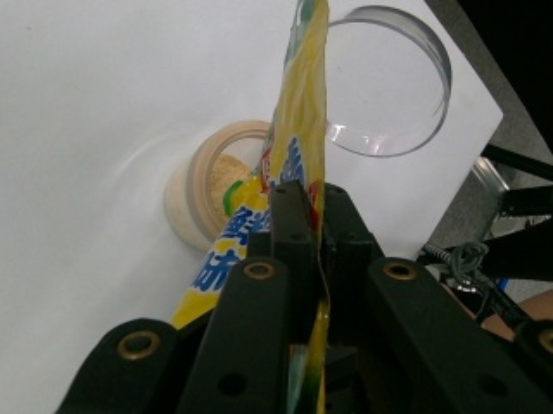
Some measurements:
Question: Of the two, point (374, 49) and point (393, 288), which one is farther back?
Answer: Point (374, 49).

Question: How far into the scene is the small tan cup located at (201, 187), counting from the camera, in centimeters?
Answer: 20.2 cm.

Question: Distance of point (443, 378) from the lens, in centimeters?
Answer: I'd estimate 5.0 cm.

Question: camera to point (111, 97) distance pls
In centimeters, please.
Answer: 27.2 cm, roughly.

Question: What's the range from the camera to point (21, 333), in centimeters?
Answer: Close to 23.9 cm.

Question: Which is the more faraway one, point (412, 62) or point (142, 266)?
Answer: Point (142, 266) is deeper.

